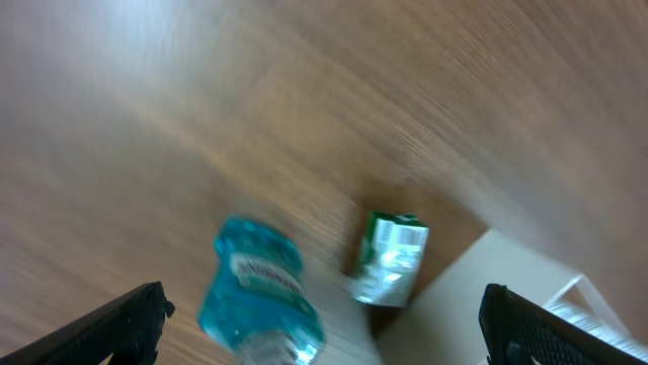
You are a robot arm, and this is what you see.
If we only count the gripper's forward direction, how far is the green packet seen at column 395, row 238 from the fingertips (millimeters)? Something like 176 millimeters.
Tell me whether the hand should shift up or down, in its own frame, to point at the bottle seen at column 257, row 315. Shift down.
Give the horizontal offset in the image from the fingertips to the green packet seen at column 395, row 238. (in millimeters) Approximately 65 millimeters to the right.
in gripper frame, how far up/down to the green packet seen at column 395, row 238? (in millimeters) The gripper should go 105 millimeters down.
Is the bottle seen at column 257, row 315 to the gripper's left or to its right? Left!
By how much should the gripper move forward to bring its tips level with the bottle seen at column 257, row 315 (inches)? The bottle seen at column 257, row 315 is 2.1 inches ahead.
